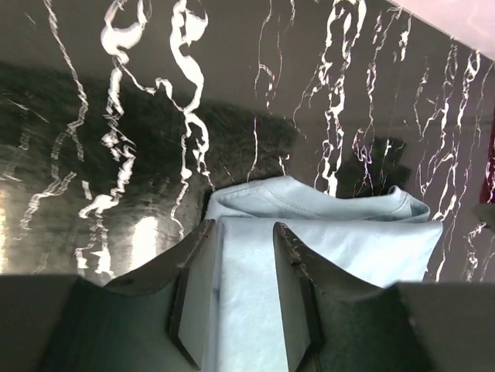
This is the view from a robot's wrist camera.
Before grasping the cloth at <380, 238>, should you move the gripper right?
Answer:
Yep.
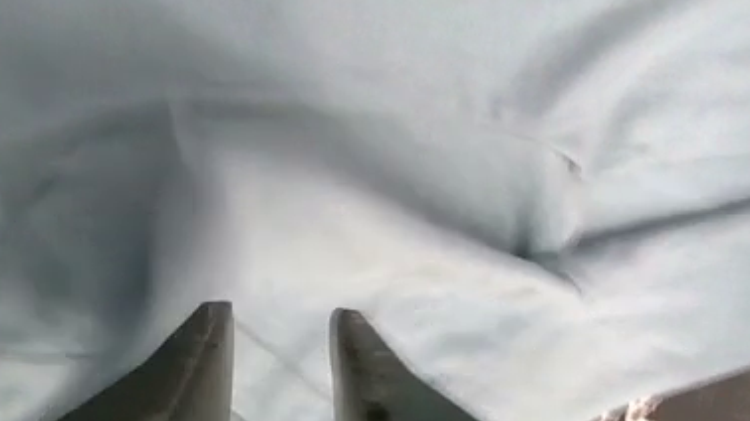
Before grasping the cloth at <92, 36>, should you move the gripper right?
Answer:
Nope.
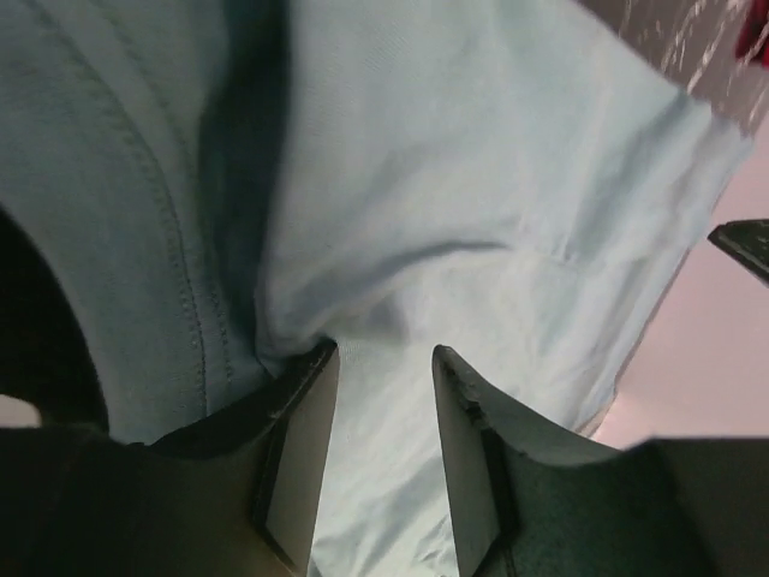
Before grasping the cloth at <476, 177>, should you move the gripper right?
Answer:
Yep.
